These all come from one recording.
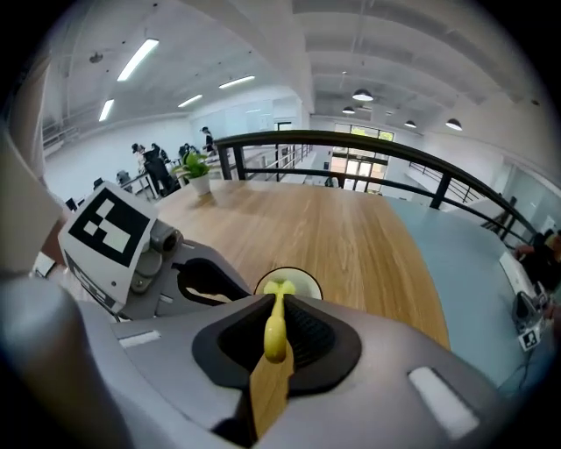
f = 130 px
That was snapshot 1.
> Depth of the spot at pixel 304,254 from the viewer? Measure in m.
Around 0.31 m.
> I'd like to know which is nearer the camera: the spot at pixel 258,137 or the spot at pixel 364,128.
The spot at pixel 258,137.
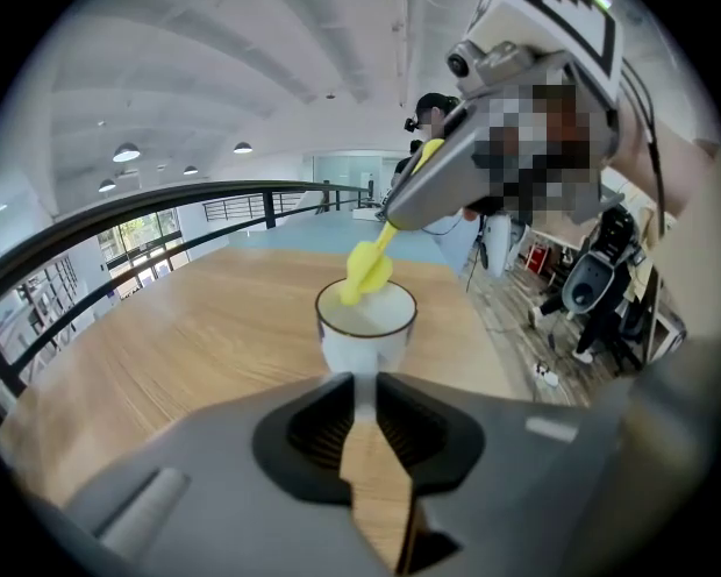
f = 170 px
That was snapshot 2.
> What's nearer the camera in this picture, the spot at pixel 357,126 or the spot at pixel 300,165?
The spot at pixel 357,126.
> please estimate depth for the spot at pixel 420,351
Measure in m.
Around 0.21 m.
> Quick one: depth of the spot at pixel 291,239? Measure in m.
Around 0.67 m.
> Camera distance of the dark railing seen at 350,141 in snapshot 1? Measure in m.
Around 0.60 m.
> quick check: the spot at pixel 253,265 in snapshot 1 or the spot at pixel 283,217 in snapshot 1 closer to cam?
The spot at pixel 253,265 in snapshot 1.
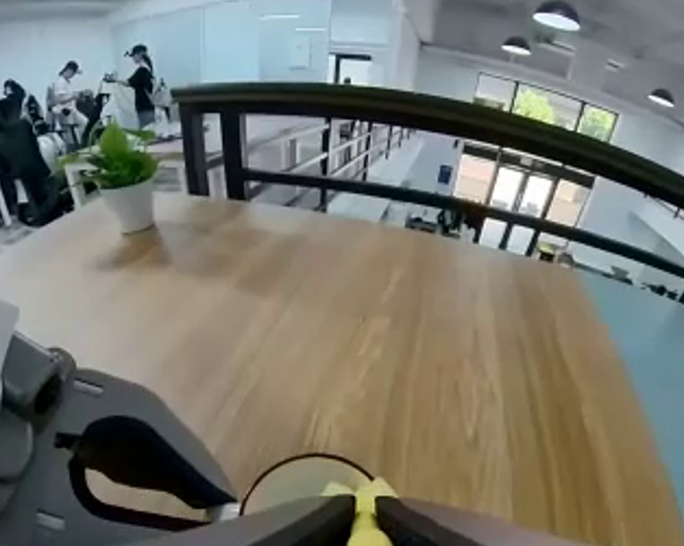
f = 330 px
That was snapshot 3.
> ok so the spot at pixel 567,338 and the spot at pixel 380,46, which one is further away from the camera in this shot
The spot at pixel 380,46.
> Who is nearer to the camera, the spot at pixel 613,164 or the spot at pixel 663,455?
The spot at pixel 663,455.
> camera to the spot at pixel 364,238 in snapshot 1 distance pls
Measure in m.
Around 0.35 m.
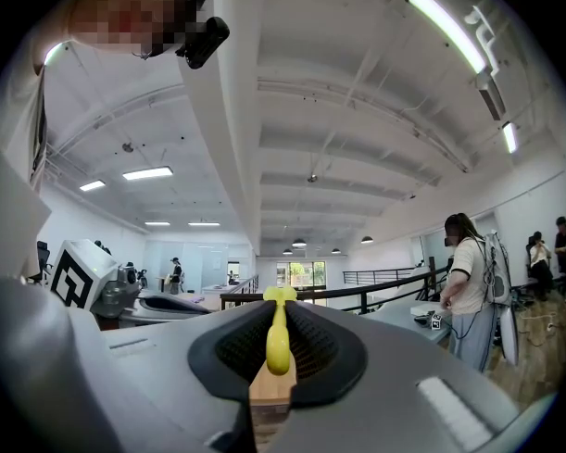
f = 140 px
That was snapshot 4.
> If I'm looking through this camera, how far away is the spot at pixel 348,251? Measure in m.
Around 7.92 m.
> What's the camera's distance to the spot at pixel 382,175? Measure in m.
Around 3.71 m.
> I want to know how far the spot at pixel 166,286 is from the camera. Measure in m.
Around 4.44 m.
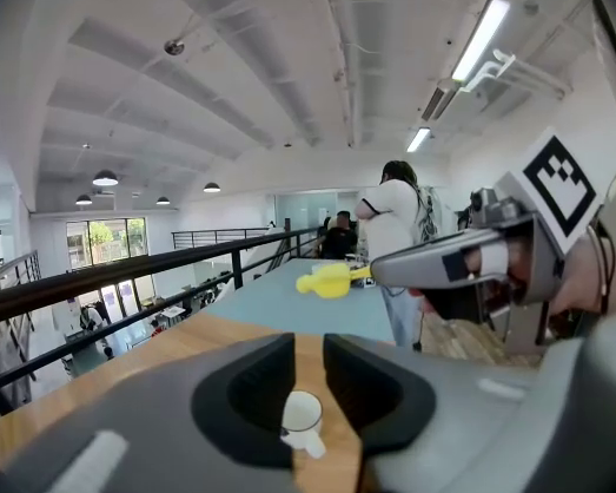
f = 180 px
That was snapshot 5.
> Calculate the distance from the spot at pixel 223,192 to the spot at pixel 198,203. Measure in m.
Around 1.36 m.
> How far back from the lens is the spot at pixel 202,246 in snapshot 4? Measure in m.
Around 5.55 m.
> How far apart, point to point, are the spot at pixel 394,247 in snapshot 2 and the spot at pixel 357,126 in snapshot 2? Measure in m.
Around 5.42 m.
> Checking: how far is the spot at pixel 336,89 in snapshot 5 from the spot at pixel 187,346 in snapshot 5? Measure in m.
Around 4.15 m.
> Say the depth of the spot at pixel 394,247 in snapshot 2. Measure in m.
Around 0.61 m.
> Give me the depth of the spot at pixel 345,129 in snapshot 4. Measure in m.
Around 2.34 m.
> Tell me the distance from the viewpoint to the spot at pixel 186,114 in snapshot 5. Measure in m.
Around 3.07 m.
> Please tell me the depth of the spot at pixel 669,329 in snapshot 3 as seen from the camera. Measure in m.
Around 0.48 m.
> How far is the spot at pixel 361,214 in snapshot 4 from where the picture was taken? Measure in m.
Around 5.82 m.
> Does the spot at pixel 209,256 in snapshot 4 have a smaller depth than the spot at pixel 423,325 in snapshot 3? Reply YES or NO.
NO.
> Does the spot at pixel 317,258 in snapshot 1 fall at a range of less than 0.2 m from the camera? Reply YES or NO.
NO.
